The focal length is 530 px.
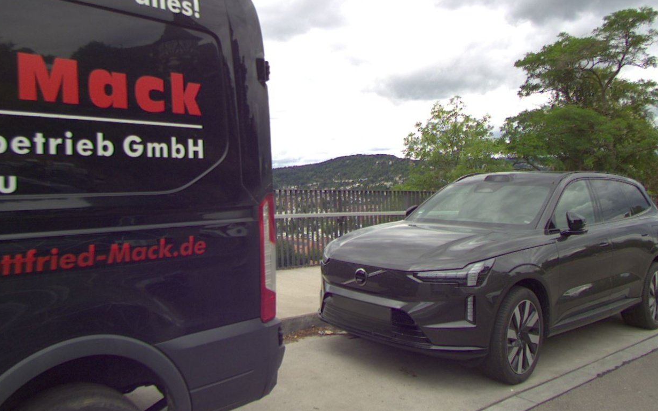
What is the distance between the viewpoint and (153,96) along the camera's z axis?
219cm

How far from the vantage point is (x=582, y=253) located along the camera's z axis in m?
5.04

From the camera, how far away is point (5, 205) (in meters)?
1.76

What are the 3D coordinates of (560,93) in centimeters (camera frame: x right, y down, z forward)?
(1047, -491, 2501)

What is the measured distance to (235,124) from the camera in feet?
8.08

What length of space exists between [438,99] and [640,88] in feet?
33.3

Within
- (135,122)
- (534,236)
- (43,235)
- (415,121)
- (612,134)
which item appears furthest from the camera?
(415,121)

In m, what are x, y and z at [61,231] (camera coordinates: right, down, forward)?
(-0.98, 0.09, 1.87)

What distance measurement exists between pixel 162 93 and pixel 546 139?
21480mm

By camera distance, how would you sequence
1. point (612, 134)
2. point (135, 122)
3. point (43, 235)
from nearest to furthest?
1. point (43, 235)
2. point (135, 122)
3. point (612, 134)

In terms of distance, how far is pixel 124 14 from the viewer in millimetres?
2065

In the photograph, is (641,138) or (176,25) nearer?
(176,25)

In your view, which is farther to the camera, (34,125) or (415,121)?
(415,121)

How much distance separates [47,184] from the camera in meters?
1.87

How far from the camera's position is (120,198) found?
206 centimetres

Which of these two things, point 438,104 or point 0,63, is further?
point 438,104

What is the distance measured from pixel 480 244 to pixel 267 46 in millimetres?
2461

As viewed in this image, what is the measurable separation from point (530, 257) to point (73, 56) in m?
3.59

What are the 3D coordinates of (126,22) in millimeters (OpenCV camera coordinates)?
(-822, -715, 2079)

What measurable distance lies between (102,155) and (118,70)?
1.13 ft

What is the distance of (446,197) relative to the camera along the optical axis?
620cm

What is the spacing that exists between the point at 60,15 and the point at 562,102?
2256 centimetres

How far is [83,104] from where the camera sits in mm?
1967
